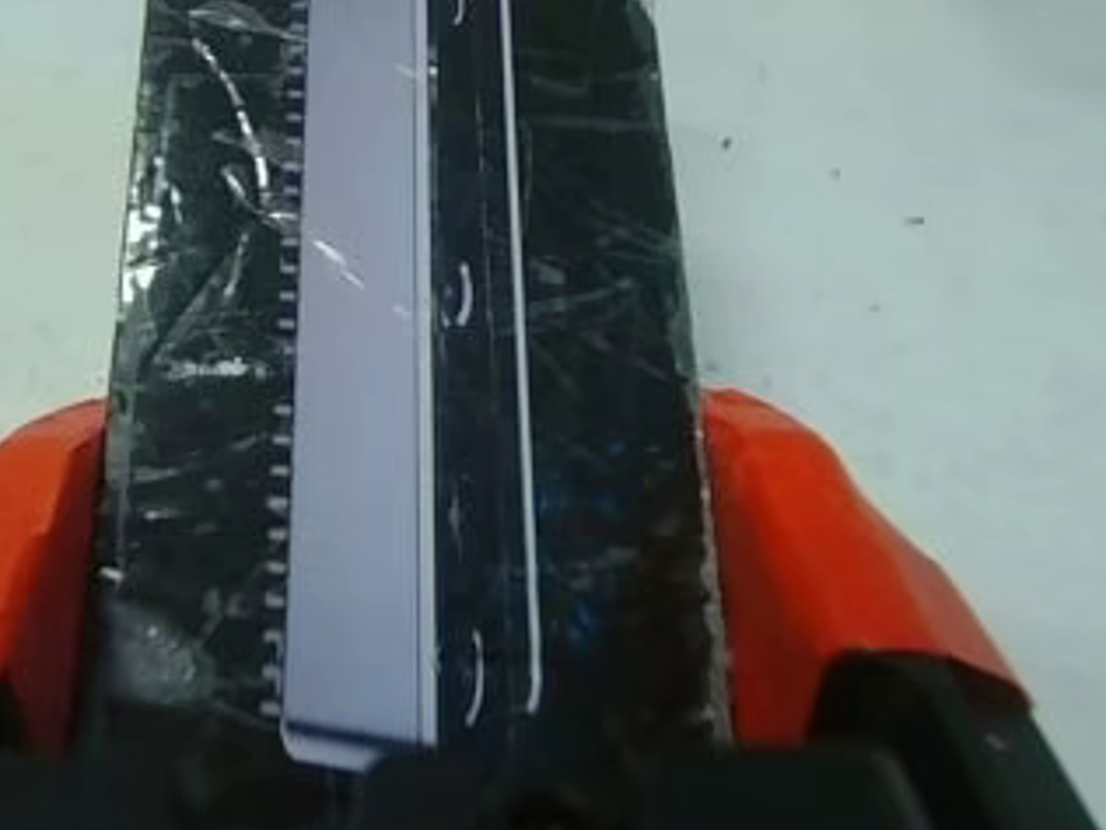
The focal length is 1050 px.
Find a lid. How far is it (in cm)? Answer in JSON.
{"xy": [407, 96], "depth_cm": 12.6}
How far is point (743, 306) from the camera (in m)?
0.156
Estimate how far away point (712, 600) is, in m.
0.105
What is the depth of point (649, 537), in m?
0.107
